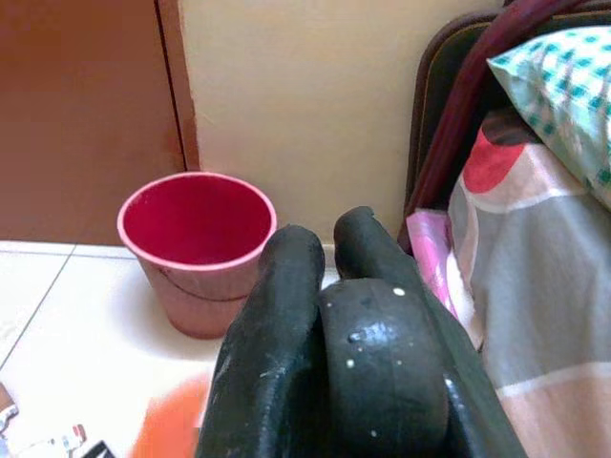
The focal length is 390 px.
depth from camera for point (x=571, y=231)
15.6 inches
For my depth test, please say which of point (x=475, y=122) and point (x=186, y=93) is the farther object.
point (x=186, y=93)
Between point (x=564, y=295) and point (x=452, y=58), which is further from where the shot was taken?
point (x=452, y=58)
